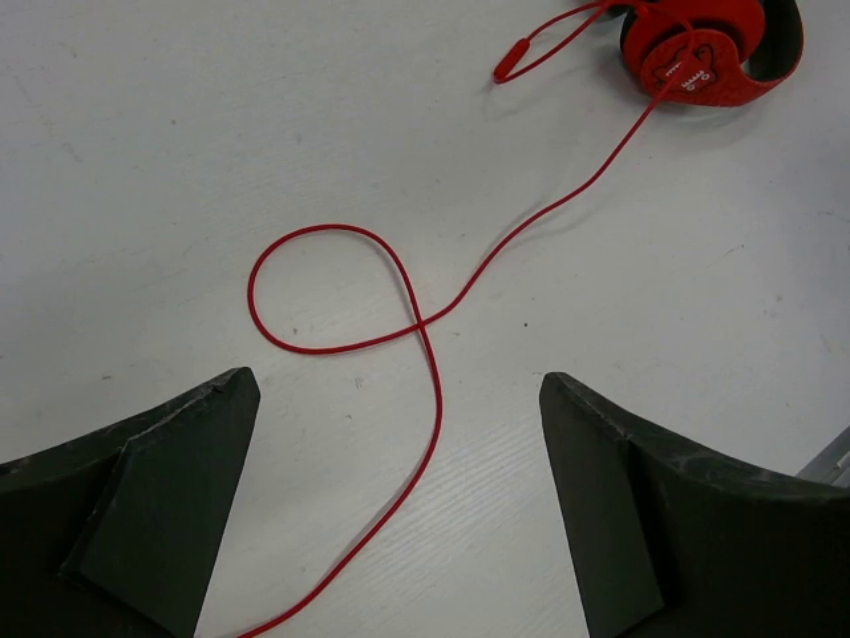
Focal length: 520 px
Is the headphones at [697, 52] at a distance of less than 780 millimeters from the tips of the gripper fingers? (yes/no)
yes
